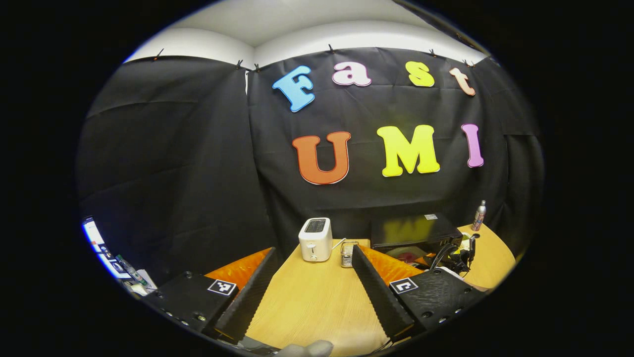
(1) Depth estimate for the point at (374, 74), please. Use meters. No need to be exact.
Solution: 0.67 m
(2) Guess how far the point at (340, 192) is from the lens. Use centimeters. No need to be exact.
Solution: 80 cm
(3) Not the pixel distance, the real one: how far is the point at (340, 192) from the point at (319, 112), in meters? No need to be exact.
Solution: 0.49 m
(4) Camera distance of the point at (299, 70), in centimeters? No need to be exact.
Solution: 74 cm
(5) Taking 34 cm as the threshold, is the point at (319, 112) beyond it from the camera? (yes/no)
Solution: yes
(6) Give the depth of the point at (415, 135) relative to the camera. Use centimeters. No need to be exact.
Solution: 69 cm
